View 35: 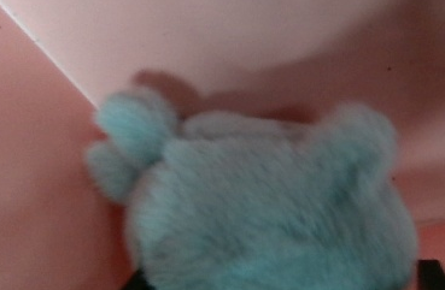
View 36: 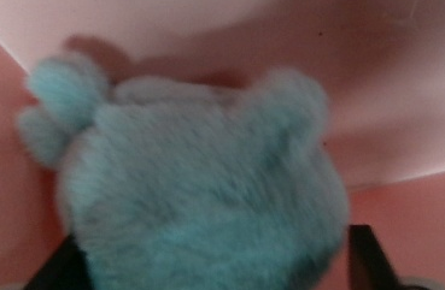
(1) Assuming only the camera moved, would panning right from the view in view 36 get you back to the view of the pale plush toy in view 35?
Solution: no
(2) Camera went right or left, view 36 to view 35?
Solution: left
